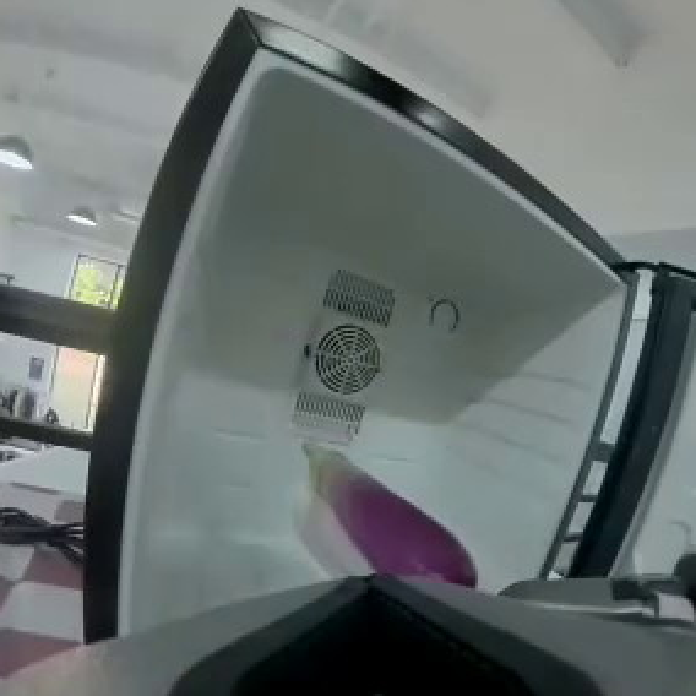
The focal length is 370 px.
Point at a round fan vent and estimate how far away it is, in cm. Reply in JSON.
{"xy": [344, 356], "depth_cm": 43.8}
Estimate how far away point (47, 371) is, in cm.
381.9
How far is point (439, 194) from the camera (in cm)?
26.4
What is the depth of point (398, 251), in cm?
38.2
